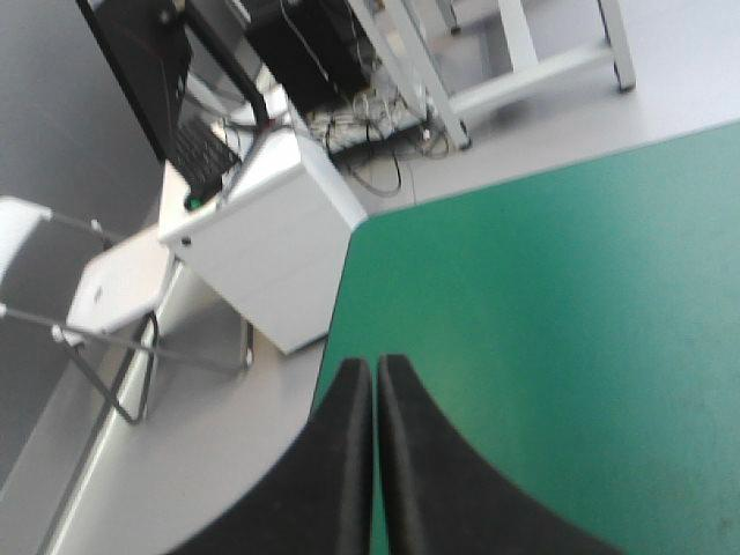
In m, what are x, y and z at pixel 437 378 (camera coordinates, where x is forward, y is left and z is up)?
(0.498, -0.063, -0.113)

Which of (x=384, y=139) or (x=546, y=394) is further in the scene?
(x=384, y=139)

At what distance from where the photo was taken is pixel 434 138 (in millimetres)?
2083

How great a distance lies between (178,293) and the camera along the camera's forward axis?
241.2 centimetres

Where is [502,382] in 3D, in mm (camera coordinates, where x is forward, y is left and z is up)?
(468, -112, -109)

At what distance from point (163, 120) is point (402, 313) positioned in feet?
2.962

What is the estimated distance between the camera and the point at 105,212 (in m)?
2.484

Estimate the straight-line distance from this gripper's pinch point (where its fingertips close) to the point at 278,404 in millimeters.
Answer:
1705

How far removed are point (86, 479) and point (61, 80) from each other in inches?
61.91

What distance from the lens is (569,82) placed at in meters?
1.913

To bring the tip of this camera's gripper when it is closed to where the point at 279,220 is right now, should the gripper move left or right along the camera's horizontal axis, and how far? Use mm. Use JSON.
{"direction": "left", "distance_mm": 219}

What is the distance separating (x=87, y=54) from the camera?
2535 mm

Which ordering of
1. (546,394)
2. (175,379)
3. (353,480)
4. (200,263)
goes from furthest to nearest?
(175,379), (200,263), (546,394), (353,480)

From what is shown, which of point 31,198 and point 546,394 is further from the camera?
point 31,198

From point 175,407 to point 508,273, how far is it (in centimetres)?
168.7

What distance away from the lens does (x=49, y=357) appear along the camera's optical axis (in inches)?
88.00

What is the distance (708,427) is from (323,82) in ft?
6.299

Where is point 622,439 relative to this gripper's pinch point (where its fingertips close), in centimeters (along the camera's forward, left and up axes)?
(28.0, -17.6, -10.1)

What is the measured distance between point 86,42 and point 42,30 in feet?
0.702

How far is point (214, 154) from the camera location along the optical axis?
54.16 inches

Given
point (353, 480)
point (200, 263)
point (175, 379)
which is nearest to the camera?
point (353, 480)

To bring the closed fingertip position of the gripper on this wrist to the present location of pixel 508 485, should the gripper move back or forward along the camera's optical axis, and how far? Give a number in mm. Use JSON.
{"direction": "back", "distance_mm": 47}

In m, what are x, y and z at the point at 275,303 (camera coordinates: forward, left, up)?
(1.638, 0.257, -0.157)

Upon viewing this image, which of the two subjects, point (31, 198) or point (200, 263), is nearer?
point (200, 263)

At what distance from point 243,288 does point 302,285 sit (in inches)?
6.38

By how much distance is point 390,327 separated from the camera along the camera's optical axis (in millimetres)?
562

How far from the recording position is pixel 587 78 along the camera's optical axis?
1.884m
